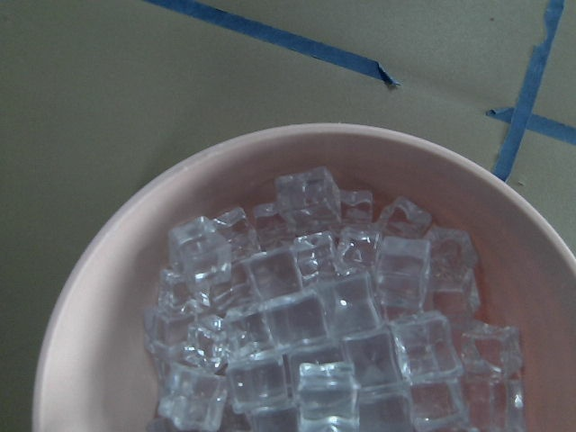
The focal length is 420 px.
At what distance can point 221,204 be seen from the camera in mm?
189

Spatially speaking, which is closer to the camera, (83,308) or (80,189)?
(83,308)

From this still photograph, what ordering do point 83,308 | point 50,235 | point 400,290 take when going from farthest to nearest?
point 50,235 → point 400,290 → point 83,308

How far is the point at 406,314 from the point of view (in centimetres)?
18.0

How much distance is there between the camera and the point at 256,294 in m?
0.189

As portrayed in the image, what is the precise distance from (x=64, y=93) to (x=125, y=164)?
5.9 centimetres

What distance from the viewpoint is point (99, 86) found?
255 millimetres

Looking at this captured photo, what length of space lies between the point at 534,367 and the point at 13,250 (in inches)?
11.20

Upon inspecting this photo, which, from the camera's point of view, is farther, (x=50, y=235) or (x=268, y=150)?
(x=50, y=235)

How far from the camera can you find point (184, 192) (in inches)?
6.34

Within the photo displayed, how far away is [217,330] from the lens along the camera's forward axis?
18.8cm

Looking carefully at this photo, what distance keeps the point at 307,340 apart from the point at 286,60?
166mm

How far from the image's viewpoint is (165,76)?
255 millimetres

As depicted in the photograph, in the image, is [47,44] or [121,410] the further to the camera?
[47,44]

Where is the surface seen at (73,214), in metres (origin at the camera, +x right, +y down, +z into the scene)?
(-0.130, 0.000, 0.251)

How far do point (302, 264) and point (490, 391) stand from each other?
98mm

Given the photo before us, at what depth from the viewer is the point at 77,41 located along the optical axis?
257mm

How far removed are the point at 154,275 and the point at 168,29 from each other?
159 mm

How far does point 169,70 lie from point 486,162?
0.651ft

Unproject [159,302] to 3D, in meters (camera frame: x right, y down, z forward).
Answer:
(-0.060, 0.041, 0.194)

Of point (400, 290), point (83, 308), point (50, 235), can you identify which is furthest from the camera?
point (50, 235)

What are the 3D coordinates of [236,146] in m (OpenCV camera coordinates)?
(-0.019, -0.024, 0.146)

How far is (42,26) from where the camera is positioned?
0.259 m
